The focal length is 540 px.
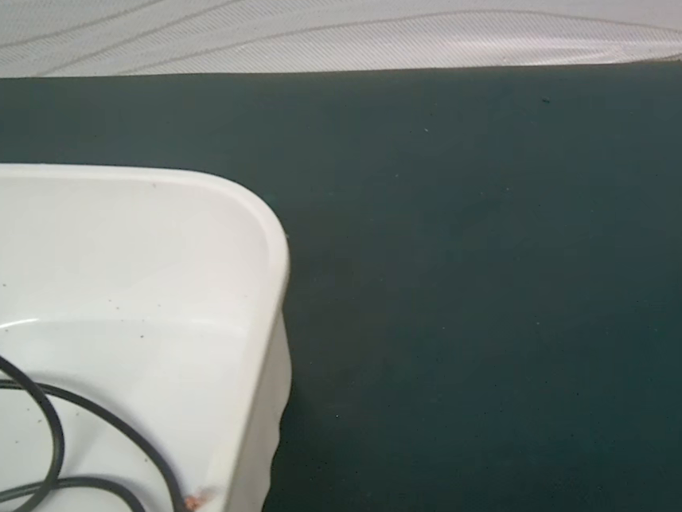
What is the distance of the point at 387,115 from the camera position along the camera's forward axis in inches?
14.98

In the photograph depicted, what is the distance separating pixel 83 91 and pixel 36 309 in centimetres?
20.8

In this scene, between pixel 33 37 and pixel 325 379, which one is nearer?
pixel 325 379

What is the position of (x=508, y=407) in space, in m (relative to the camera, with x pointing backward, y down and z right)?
(-0.205, 0.058, 0.069)

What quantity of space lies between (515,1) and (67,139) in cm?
31.0

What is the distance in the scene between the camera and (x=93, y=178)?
23.3 centimetres

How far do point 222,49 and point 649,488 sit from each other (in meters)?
0.39

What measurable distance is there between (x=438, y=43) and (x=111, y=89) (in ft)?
0.76

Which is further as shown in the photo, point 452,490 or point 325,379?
point 325,379

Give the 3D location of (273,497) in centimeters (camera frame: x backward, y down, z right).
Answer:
(-19.1, 8.0, -2.2)

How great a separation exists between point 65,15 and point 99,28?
20mm

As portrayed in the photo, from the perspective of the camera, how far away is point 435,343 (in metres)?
0.23

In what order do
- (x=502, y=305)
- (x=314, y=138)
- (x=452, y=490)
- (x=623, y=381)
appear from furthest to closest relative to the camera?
1. (x=314, y=138)
2. (x=502, y=305)
3. (x=623, y=381)
4. (x=452, y=490)

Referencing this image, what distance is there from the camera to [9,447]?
0.21 m

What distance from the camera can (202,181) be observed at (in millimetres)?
221

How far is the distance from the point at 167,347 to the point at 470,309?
13.3 centimetres

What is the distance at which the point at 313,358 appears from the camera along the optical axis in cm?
23.3

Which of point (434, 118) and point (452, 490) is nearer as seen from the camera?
point (452, 490)

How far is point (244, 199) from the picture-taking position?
8.36 inches

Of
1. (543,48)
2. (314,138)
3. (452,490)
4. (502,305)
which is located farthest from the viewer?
(543,48)

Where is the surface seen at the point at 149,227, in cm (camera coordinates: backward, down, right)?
(-23.7, -0.9, -7.3)

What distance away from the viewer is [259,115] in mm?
389

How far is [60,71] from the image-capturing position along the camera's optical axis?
17.79 inches
